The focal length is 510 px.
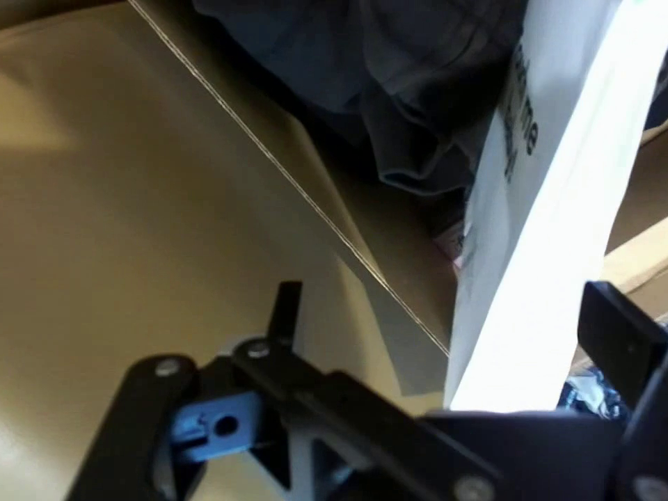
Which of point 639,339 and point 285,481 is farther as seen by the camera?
point 639,339

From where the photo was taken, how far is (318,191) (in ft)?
1.195

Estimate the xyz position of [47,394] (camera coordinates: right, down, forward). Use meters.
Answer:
(-0.109, 0.055, 0.198)

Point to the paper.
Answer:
(550, 279)

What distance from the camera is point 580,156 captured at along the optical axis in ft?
0.584

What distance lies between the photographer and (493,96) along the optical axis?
1.087ft

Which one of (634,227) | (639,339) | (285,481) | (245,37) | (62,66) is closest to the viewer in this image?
(285,481)

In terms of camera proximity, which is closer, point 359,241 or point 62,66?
point 62,66

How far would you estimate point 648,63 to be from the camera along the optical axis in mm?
162

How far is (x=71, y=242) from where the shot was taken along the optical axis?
0.230 metres

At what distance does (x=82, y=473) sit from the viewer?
0.081 meters

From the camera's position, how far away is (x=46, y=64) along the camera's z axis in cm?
26.4

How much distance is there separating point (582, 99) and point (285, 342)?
12.7 centimetres

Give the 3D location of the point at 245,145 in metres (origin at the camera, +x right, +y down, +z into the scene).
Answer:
(-0.058, -0.069, 0.338)

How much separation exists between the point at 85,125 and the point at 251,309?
126mm

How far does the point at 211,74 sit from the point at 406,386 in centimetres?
24.0

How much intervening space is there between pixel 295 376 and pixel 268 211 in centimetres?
22.9

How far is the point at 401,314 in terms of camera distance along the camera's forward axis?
1.211 feet
